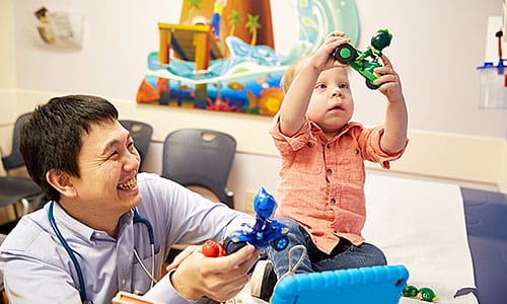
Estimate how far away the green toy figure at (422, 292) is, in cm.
153.8
